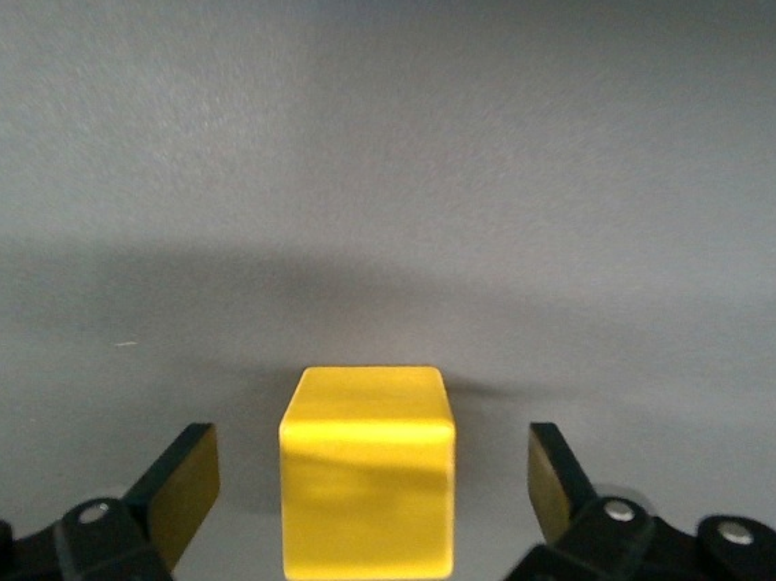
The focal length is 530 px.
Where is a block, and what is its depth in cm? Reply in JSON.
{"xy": [366, 470], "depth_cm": 14.6}
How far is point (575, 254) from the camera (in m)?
0.194
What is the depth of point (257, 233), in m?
0.189
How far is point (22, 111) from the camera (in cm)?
18.1
